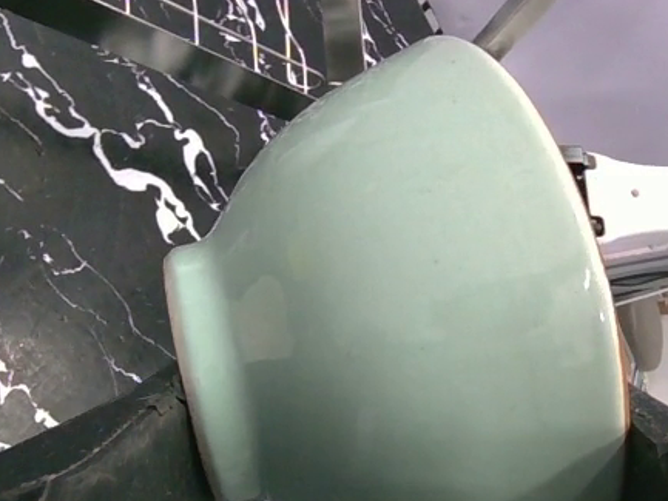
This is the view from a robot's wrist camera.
Q1. Tell me the distance between the camera and pixel x=281, y=292. No need to be exact.
A1. approximately 109 mm

Q2. Work out how far pixel x=651, y=215 is from the camera's viewpoint. No need to be exact.
A2. approximately 436 mm

Q3. Give me the range from the camera to pixel x=295, y=57. No need to be exact.
A3. approximately 474 mm

Q4. ok so pixel x=471, y=222 and pixel x=215, y=148, which one is further away from the camera in this shot
A4. pixel x=215, y=148

Q5. Depth-wise, which is further back, pixel x=65, y=392 or pixel x=246, y=312?
A5. pixel x=65, y=392

